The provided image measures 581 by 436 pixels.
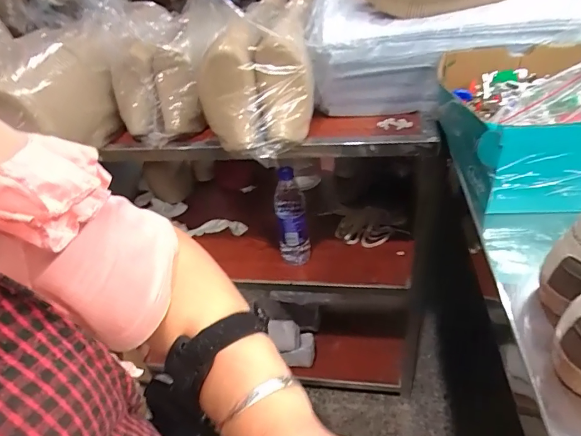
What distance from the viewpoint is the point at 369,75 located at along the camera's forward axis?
68.7cm

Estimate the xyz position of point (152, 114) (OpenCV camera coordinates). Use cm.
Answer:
(-25.0, -18.7, 74.5)

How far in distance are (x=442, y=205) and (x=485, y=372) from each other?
0.531 meters

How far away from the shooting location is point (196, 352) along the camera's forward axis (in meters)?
0.279

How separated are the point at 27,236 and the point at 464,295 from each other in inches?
45.79

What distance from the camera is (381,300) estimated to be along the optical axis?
116.4 centimetres

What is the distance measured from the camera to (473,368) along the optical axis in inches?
47.60

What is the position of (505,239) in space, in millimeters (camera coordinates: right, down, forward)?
(259, 26, 496)

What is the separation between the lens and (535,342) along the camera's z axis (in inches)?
14.94

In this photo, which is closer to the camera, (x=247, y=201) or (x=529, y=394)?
(x=529, y=394)

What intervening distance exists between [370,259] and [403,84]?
0.379m

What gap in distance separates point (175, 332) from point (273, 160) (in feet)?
1.305

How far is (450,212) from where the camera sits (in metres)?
1.042

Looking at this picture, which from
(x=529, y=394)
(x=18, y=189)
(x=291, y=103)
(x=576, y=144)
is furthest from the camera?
(x=529, y=394)

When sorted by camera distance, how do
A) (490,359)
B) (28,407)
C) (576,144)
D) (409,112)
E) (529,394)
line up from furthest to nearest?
(490,359) → (529,394) → (409,112) → (576,144) → (28,407)

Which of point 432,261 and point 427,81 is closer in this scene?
point 427,81

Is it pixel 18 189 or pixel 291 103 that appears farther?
pixel 291 103

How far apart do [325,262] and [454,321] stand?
548mm

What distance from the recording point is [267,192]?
1.158m

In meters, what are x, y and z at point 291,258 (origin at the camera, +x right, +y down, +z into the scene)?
(0.002, 0.092, 0.931)

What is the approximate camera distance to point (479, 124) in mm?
450

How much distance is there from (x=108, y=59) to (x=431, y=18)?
1.824 ft

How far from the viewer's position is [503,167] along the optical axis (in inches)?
17.56
